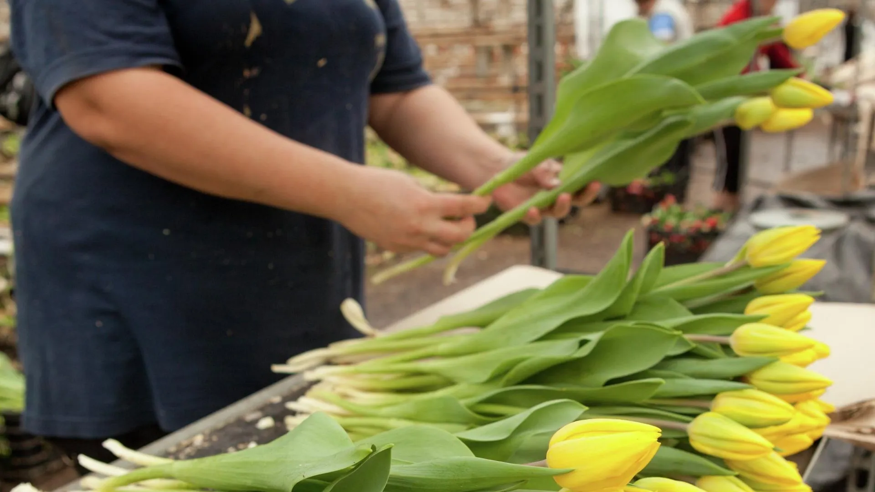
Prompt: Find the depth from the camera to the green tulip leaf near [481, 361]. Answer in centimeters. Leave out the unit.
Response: 109.3

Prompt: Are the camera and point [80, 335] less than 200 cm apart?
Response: Yes

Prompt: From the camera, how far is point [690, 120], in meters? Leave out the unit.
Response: 1.149

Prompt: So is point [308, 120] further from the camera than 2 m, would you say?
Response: No

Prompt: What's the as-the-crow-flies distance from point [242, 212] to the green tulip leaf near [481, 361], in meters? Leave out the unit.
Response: 0.404

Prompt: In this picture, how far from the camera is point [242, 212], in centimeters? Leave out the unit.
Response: 132.8

